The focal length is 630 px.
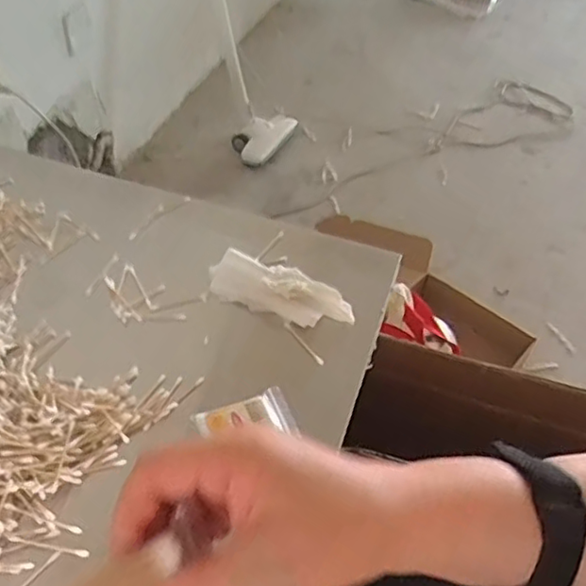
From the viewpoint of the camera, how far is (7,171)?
34.83 inches

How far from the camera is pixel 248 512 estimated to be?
256mm

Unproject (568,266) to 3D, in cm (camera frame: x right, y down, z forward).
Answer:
(61.3, -5.9, 142.0)

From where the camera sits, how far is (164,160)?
5.322ft

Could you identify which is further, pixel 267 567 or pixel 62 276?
pixel 62 276

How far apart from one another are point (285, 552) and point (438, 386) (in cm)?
61.4

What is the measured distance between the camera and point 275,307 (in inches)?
29.26

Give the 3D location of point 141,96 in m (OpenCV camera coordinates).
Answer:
(-0.398, -0.515, 1.646)

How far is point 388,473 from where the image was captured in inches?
11.13

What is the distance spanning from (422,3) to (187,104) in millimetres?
975

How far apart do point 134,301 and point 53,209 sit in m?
0.209

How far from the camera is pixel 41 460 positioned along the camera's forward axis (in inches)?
22.94

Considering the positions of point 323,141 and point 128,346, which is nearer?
point 128,346

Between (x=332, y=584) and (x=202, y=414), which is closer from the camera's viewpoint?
(x=332, y=584)

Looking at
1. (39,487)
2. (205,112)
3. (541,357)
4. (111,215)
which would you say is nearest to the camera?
(39,487)

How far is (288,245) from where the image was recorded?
2.725 feet

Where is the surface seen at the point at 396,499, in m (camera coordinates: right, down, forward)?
(0.044, 0.089, 0.272)

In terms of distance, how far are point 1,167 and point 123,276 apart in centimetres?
28.9

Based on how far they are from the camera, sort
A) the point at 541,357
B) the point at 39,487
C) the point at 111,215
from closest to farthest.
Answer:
1. the point at 39,487
2. the point at 111,215
3. the point at 541,357

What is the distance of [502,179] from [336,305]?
1062mm

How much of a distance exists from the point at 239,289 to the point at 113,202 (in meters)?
0.242

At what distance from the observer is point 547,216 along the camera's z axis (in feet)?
4.965

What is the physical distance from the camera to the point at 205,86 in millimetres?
1661
